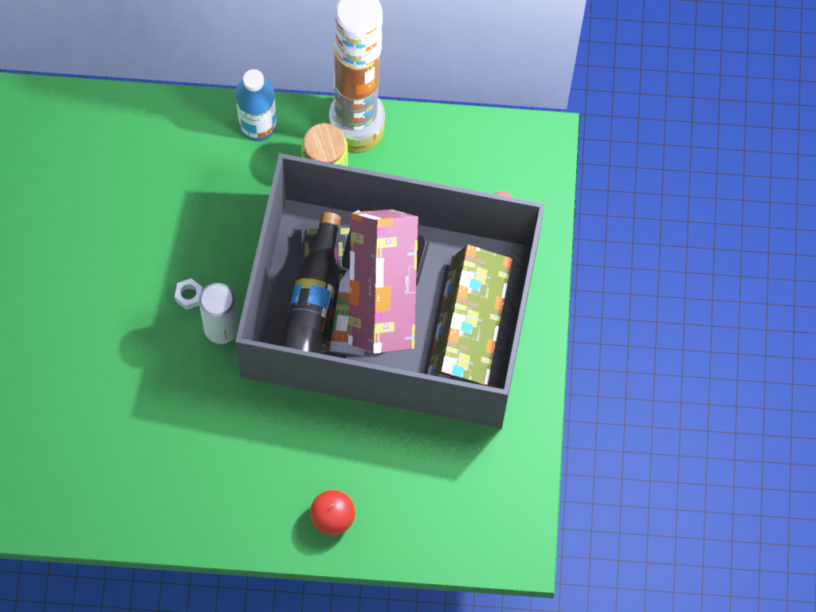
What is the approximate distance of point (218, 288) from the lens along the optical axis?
12.830ft

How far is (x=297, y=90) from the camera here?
4864mm

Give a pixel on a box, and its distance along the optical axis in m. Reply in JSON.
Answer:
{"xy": [470, 315], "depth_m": 3.953}

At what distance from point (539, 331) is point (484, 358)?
0.134 meters

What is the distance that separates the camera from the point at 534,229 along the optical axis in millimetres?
4012

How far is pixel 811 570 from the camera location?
4.585m

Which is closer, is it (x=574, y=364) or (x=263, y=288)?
(x=263, y=288)

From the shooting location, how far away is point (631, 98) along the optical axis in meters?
4.869

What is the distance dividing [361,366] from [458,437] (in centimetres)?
23.1

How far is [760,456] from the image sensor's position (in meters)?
4.651

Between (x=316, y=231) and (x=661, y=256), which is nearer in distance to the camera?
(x=316, y=231)

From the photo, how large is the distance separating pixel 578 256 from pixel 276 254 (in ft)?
2.828

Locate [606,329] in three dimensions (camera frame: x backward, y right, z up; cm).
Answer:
(-472.3, 35.2, -4.2)

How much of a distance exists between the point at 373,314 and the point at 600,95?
3.900ft

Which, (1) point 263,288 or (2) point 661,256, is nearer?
(1) point 263,288

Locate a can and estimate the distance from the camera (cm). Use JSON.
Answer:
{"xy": [358, 31], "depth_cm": 372.0}

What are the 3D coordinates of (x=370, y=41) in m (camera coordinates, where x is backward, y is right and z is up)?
(-3.757, -0.052, 0.373)

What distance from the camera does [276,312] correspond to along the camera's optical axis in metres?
4.038

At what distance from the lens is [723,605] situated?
14.971 feet
